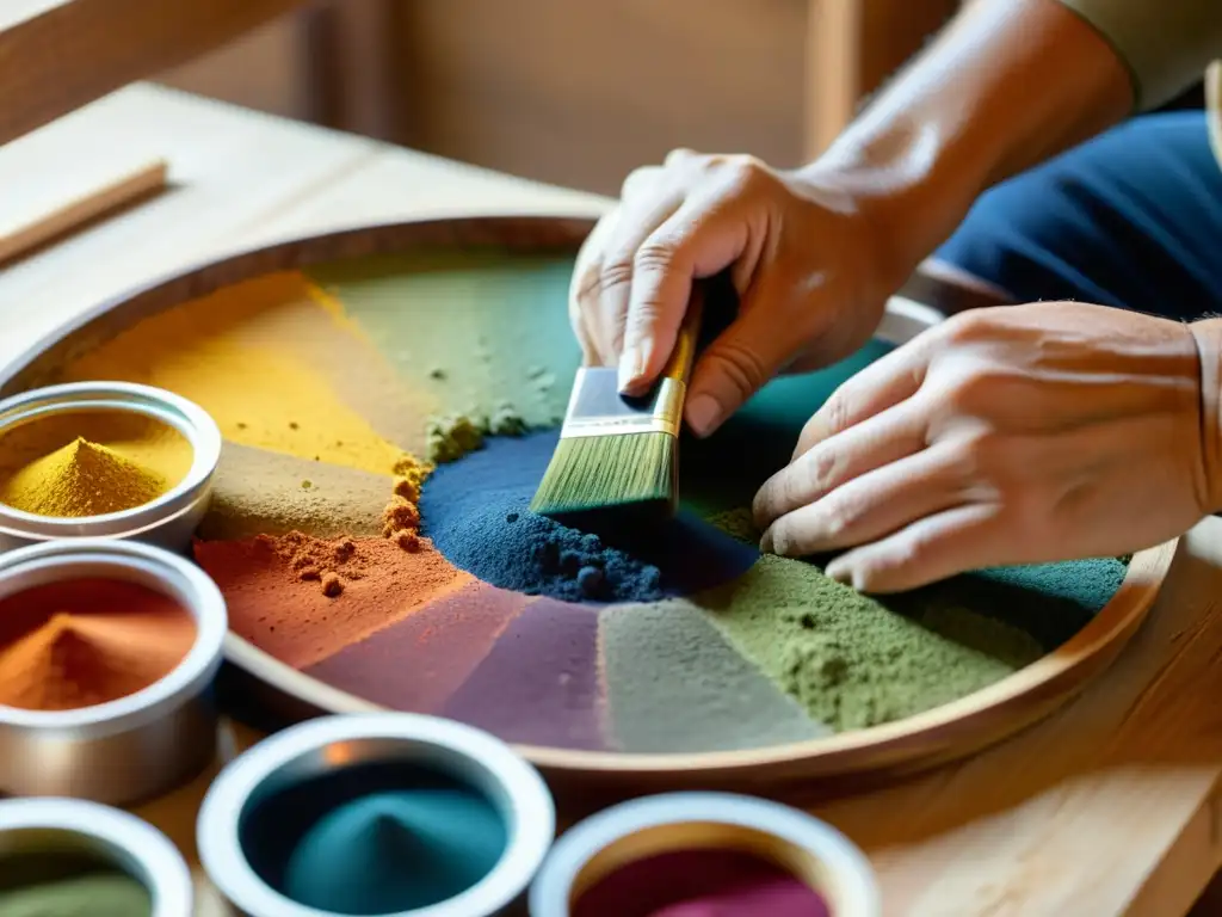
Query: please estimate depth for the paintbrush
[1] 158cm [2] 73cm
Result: [2]
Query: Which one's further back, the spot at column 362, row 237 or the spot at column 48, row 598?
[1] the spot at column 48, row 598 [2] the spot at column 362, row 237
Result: [2]
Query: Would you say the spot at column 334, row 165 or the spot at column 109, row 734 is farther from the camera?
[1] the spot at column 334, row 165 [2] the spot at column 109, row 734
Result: [1]
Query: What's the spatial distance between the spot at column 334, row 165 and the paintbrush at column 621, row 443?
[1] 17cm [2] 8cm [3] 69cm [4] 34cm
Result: [4]
